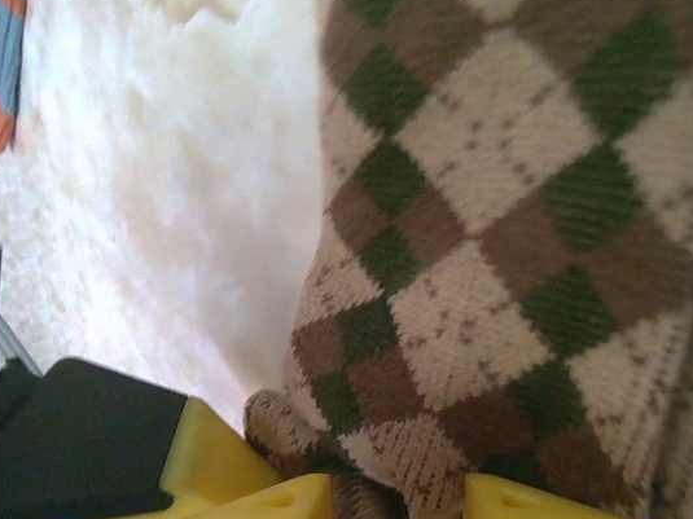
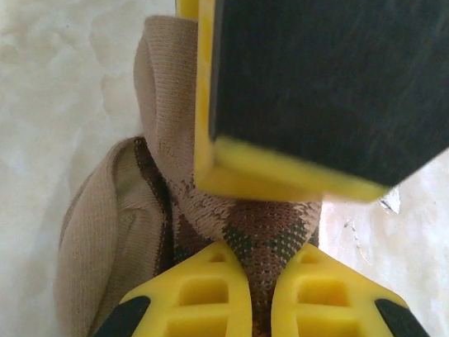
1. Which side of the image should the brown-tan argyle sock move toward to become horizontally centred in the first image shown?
left
